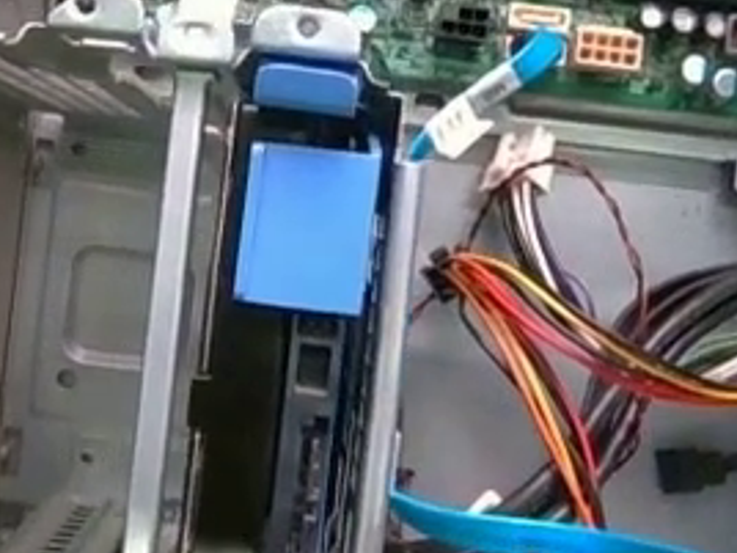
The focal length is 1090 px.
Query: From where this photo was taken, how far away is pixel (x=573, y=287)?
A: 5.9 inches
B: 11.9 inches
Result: B
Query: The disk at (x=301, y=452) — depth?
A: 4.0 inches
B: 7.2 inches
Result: B
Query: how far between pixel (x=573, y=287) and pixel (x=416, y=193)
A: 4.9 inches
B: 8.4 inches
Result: A
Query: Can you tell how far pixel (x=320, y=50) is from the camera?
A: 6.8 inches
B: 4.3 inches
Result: A
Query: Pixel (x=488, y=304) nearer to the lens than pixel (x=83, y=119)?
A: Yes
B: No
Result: A
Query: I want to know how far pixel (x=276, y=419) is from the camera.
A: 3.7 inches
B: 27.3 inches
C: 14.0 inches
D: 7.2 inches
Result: D
